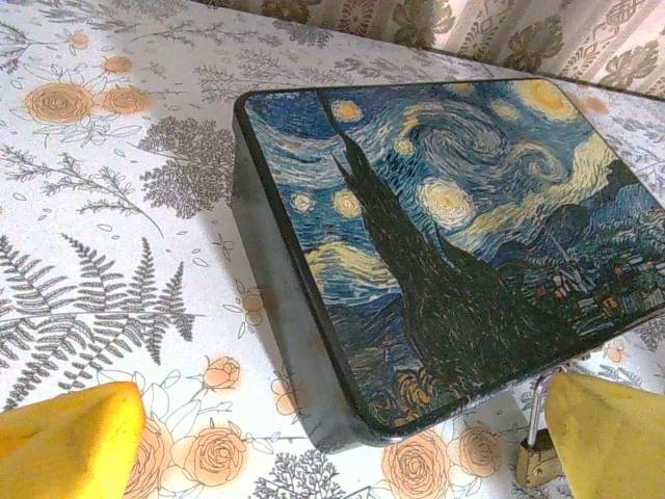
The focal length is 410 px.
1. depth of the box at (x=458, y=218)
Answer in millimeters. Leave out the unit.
202
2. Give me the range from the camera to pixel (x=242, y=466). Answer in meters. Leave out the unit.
0.199
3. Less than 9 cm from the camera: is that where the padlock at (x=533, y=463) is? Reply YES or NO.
NO
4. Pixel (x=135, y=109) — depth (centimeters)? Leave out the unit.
29.4
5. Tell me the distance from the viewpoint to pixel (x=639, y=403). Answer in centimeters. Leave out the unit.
7.4
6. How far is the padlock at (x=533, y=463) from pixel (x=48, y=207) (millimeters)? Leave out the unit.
313
